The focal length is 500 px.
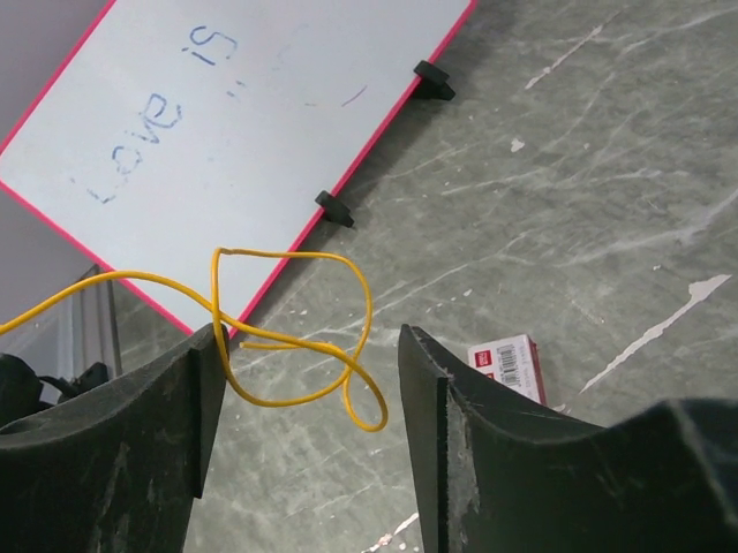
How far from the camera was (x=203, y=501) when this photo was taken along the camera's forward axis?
14.86 inches

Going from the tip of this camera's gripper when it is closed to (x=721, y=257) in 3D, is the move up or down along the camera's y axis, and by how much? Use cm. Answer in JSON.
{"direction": "up", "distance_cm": 2.9}

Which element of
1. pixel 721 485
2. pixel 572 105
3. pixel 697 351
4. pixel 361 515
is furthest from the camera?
pixel 572 105

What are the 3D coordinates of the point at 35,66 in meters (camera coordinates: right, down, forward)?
(-0.362, -0.228, 0.511)

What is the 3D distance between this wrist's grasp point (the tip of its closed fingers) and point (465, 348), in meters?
0.21

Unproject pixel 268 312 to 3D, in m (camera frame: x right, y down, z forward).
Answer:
(-0.093, 0.033, 0.453)

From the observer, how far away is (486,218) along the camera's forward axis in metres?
0.39

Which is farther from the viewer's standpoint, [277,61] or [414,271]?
[277,61]

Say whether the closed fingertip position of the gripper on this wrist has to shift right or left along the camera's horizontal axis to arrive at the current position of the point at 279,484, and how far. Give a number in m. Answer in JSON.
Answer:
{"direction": "left", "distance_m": 0.047}

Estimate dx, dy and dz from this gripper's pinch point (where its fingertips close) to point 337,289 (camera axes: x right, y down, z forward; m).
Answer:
(-0.011, -0.007, 0.277)

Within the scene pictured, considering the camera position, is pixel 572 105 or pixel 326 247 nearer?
pixel 572 105

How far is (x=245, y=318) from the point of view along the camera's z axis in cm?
44.5

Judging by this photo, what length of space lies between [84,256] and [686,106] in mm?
691

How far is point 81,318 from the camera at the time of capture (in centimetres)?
62.1

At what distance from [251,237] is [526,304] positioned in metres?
0.24

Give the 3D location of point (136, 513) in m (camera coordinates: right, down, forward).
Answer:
(-0.038, 0.039, 0.078)

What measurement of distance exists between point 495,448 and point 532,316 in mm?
280

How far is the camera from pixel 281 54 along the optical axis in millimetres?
465

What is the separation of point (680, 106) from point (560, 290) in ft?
0.52

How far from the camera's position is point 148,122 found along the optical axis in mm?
460

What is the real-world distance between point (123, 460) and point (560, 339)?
0.931ft

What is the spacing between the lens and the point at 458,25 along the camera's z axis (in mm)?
466

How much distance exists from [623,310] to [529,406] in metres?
0.25

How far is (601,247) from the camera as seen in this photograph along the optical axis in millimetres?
332

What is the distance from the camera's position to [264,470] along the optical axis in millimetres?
366

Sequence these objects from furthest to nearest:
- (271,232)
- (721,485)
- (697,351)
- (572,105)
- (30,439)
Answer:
1. (271,232)
2. (572,105)
3. (697,351)
4. (30,439)
5. (721,485)
